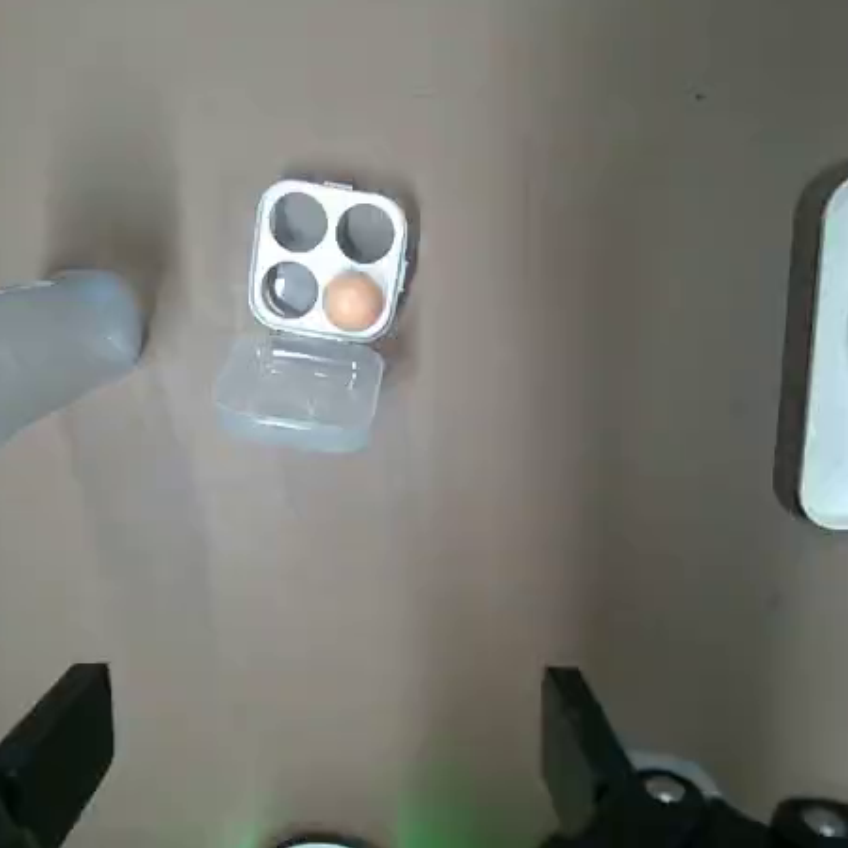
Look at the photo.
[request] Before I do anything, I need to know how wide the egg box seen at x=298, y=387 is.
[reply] The egg box seen at x=298, y=387: about 9.9 cm.
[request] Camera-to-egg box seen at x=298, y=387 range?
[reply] That's 47.6 cm.
